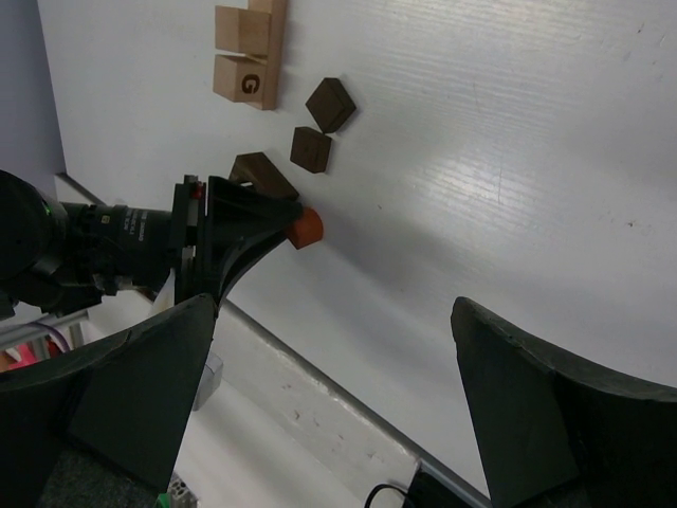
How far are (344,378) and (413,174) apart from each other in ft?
0.721

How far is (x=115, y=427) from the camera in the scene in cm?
8.8

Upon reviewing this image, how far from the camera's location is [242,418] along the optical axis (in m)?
0.598

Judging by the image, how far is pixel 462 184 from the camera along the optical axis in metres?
0.276

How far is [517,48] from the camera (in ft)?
0.760

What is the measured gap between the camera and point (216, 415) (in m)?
0.650

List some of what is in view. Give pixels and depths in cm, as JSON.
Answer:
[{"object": "tan blocks", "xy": [252, 32], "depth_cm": 31.3}]

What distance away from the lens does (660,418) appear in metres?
0.049

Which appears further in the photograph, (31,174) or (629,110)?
(31,174)

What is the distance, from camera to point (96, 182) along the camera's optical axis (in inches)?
26.35

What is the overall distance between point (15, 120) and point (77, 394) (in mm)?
840

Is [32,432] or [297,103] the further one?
[297,103]

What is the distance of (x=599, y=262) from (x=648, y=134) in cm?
7.2

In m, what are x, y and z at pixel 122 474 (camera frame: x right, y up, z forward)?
(-0.049, -0.049, 0.090)

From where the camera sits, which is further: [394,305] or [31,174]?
[31,174]

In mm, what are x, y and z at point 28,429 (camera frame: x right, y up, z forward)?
(-50, -28, 64)

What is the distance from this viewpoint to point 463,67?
25.3 cm

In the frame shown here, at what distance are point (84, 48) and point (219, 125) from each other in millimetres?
312
